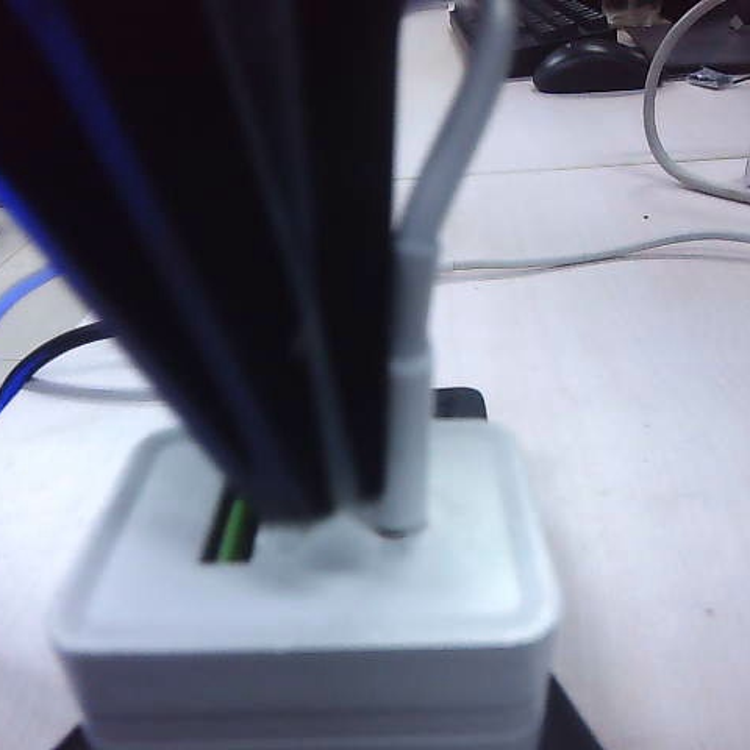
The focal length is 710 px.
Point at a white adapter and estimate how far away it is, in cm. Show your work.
Position in the image: (349, 639)
Edges: (66, 585), (555, 585)
Size in the image = 555 - 66 = 489 px
Real size ≈ 4.6 cm
Distance from the camera = focal length * real size / size in the image = 710 * 4.6 / 489 = 6.7 cm
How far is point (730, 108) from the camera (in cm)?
54.8
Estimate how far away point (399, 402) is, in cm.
6.3
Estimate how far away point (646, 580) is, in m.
0.188
